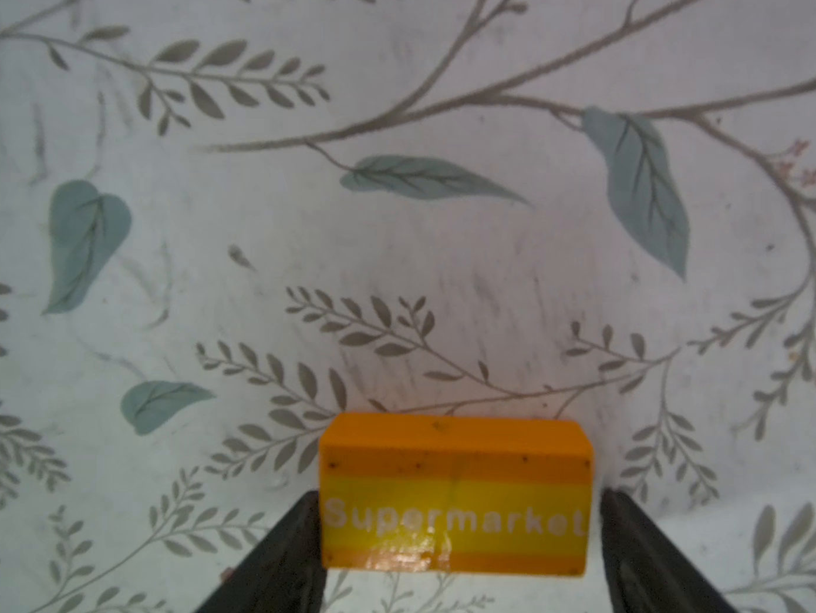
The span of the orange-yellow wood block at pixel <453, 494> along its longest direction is 2.2 in.
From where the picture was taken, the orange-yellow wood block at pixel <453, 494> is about 3.2 in away.
